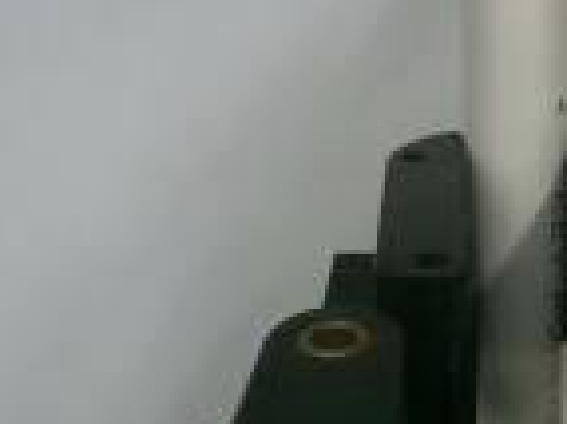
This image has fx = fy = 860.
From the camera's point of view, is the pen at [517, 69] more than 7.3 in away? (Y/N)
N
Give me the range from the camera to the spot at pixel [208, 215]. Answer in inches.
approx. 8.1 in
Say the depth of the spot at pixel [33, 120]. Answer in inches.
approx. 8.7 in
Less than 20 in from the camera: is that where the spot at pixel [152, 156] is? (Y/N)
Y
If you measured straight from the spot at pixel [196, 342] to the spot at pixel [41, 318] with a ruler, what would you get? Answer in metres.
approx. 0.036 m
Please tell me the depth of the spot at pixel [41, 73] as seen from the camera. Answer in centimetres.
approx. 22.4 cm
